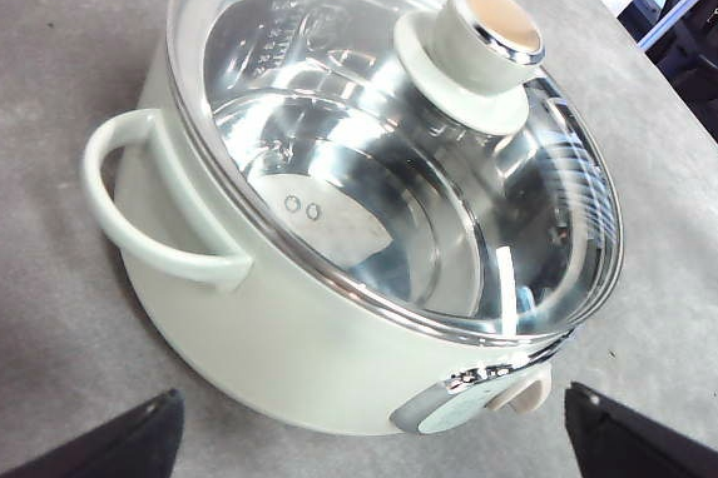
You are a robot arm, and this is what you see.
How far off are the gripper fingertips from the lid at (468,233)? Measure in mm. 251 mm
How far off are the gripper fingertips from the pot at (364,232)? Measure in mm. 267 mm
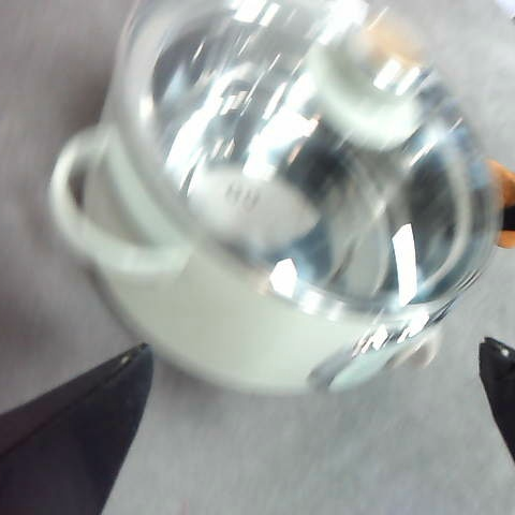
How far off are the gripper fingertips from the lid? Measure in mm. 286 mm
